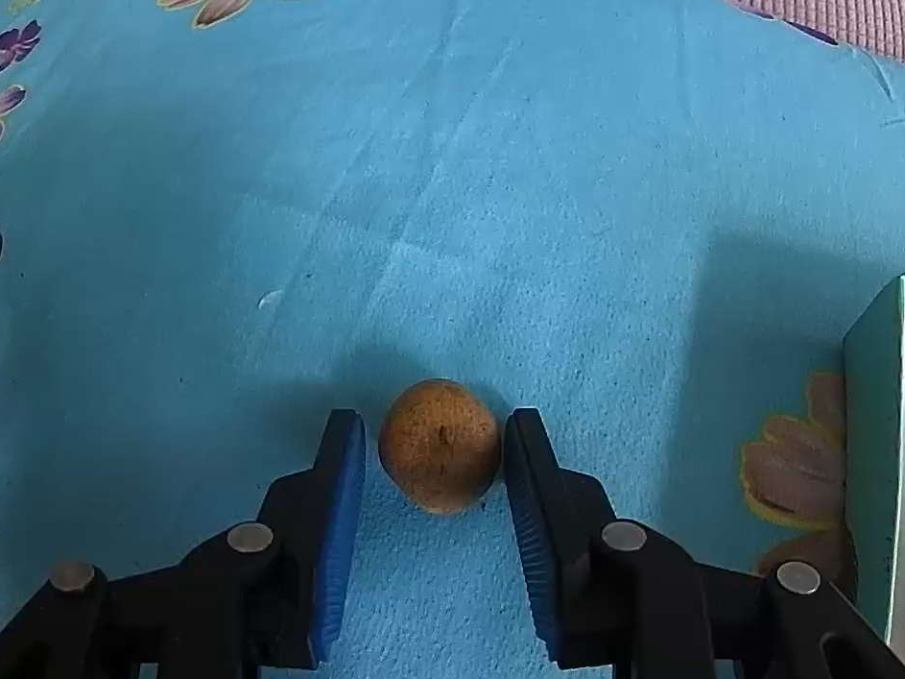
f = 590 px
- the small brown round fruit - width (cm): 2.5
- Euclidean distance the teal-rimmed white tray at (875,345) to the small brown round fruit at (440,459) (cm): 9.9
